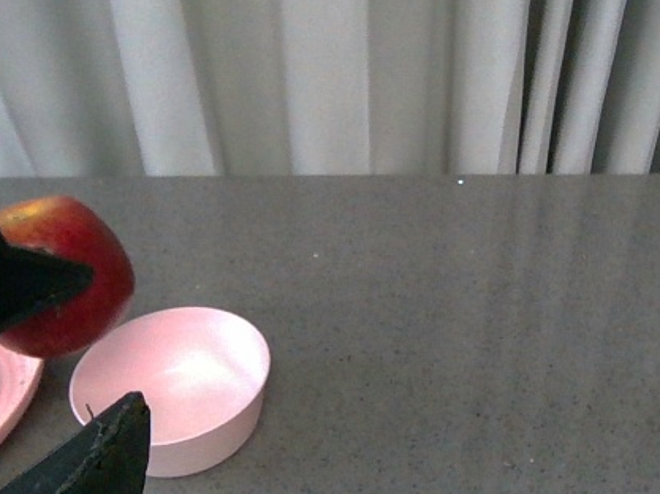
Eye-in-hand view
1. Please estimate how far the spot at pixel x=467, y=409 lies from the spot at pixel x=43, y=478. Report lengths in centimetres.
36.7 cm
2. Which one is more distant from the lens: the spot at pixel x=8, y=417 or the spot at pixel x=298, y=309?
the spot at pixel x=298, y=309
3. If I drew a straight line from the spot at pixel x=8, y=417 to the spot at pixel x=298, y=309, how long would it be? Report lengths in centimetres.
21.8 cm
4. Between the spot at pixel x=43, y=478 and the spot at pixel x=64, y=414, which is nearer the lens?
the spot at pixel x=43, y=478
5. Estimate the camera's range to the spot at pixel x=227, y=135. Report lengths in centimetres.
74.0 cm
6. how far is the spot at pixel x=64, y=414 from the spot at pixel x=228, y=45 in real life
Report lengths in centimetres.
42.3 cm
7. Distance of the spot at pixel x=467, y=409 from the lens? Report lengths in centimetres.
41.3 cm
